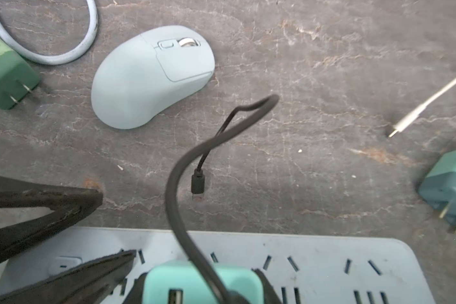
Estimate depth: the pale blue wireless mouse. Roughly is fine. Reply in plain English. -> It's 0.17m away.
